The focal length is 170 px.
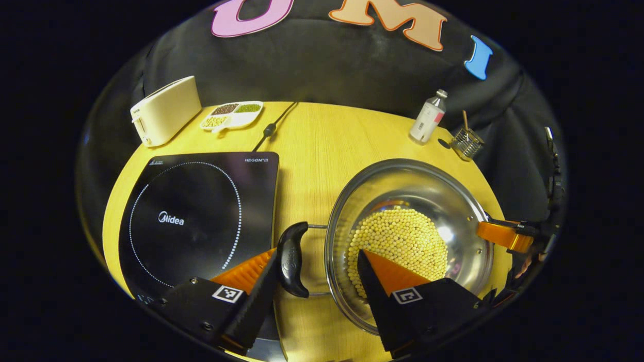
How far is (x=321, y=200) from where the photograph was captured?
23.7cm

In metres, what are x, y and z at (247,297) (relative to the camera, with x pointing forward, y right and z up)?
(0.063, -0.042, -0.075)

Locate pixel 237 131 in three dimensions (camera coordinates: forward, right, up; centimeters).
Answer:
(32.5, -19.2, 12.9)

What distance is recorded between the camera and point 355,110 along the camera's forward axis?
0.457 meters

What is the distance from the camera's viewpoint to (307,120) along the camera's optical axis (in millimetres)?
379

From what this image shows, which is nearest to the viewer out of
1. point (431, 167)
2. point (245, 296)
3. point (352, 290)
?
point (245, 296)

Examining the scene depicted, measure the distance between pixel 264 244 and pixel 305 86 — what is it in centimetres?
47.6

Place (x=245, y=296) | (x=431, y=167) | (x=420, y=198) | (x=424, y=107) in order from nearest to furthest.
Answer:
(x=245, y=296) < (x=431, y=167) < (x=420, y=198) < (x=424, y=107)

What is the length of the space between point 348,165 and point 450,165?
305 millimetres

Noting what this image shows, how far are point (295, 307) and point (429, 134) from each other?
0.488 metres

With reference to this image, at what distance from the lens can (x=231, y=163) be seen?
0.662 feet

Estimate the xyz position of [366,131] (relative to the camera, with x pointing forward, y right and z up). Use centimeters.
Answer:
(37.8, 10.8, 13.7)

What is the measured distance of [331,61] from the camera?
340 mm

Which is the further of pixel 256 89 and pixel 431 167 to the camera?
pixel 256 89

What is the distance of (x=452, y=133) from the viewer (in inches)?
18.83

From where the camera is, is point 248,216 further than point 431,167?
No

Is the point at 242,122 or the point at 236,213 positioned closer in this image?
the point at 236,213

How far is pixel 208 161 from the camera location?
0.652ft

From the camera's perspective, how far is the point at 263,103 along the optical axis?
425 millimetres

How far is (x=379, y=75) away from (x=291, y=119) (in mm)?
299

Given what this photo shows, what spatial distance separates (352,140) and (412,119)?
1.050 feet

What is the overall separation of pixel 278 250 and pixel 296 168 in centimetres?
17.2

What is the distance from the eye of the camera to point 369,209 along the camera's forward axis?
0.205m
